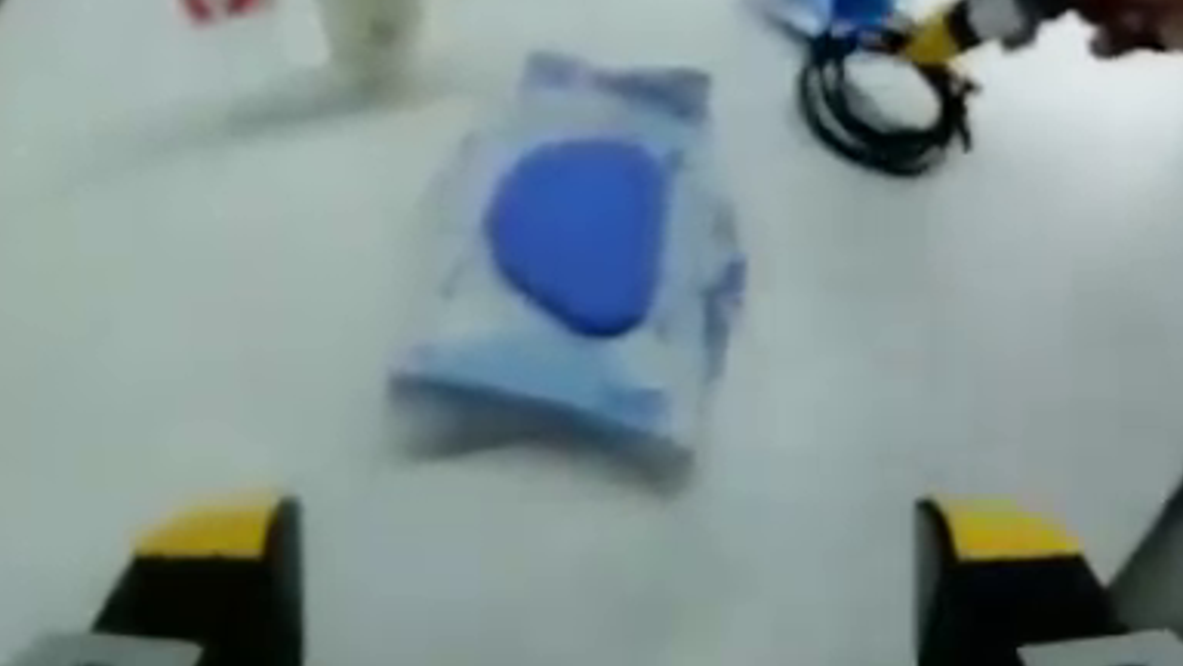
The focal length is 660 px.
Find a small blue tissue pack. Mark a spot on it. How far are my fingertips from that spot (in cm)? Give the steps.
Where the fingertips would meet: pixel (586, 493), depth: about 12.4 cm
Small blue tissue pack: pixel (583, 291), depth: about 24.7 cm
Ahead = object depth - fingertip depth = 24.7 - 12.4 = 12.3 cm
Right of the fingertips: about -0.3 cm
Down from the fingertips: about -3.1 cm
Straight-line distance = sqrt(ahead^2 + right^2 + down^2) = sqrt(12.3^2 + (-0.3)^2 + (-3.1)^2) = 12.7 cm
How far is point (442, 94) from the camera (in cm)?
34.2
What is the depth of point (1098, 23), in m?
0.28
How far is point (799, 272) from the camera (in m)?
0.28
